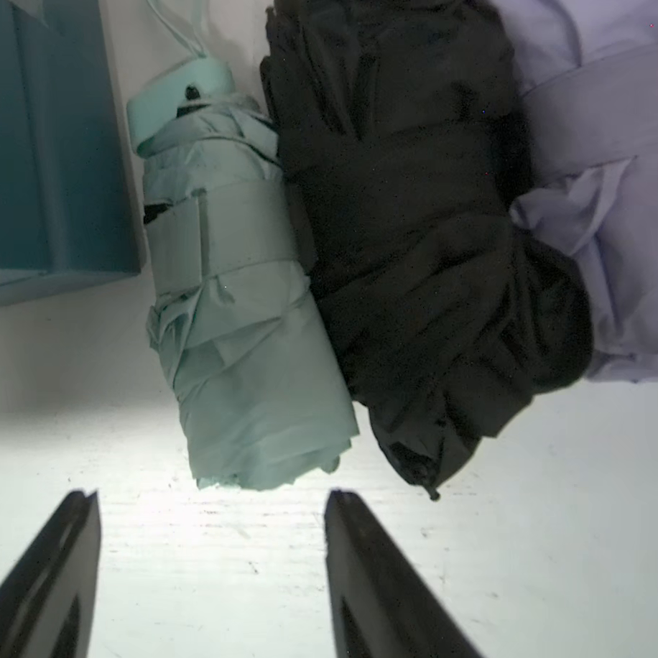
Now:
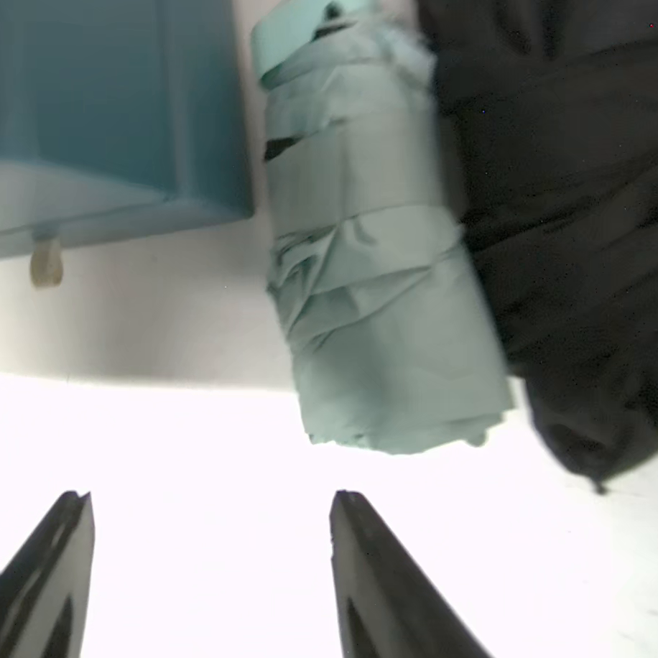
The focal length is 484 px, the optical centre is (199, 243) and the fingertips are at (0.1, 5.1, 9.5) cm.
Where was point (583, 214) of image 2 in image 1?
[392, 266]
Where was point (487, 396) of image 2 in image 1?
[334, 428]
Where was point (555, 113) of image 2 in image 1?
[367, 181]
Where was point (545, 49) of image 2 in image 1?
[355, 131]
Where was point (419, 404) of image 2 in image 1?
[279, 441]
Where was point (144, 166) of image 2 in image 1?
[15, 249]
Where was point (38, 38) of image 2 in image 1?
out of view
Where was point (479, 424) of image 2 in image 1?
[330, 453]
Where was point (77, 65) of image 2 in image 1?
out of view
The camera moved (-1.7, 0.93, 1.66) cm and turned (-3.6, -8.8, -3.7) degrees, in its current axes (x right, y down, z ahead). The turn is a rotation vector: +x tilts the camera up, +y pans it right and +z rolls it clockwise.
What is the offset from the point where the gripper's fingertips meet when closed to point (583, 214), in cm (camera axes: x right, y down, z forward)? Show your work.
Same point in image 1: (392, 266)
Lens distortion: small
Corrected for the turn = (392, 266) rotated by (3.6, 8.8, 3.7) degrees = (483, 252)
Parallax in x = 483 - 583 = -100 px
Pixels from centre = 483 - 199 = 284 px
Depth = (focal length * move right - pixels from centre * move ahead) / parallax = (484 * (-1.7) - 284 * 1.66) / (-100) = (-822.8 - 471.44) / (-100) = -1294.24 / (-100) = 12.9 cm
Right of the camera = (x - centre x) * depth / focal length = (583 - 199) * 12.9 / 484 = 10.2 cm
Down from the camera = (y - centre y) * depth / focal length = (214 - 243) * 12.9 / 484 = -0.8 cm
Offset = (right, down, depth) - fingertips = (10.2, -0.8, 12.9) - (0.1, 5.1, 9.5) = (10.1, -5.9, 3.4) cm
Between the fingers? no
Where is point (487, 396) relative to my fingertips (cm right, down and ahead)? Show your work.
Same point in image 1: (334, 428)
Lens distortion: small
Corrected for the turn = (334, 428) rotated by (3.6, 8.8, 3.7) degrees = (402, 414)
Parallax in x = 402 - 487 = -85 px
Pixels from centre = 402 - 199 = 203 px
Depth = (focal length * move right - pixels from centre * move ahead) / parallax = (484 * (-1.7) - 203 * 1.66) / (-85) = (-822.8 - 336.98) / (-85) = -1159.78 / (-85) = 13.6 cm
Right of the camera: about 8.1 cm
Down from the camera: about 4.0 cm
Offset = (right, down, depth) - fingertips = (8.1, 4.0, 13.6) - (0.1, 5.1, 9.5) = (8.0, -1.1, 4.1) cm
Between the fingers? no
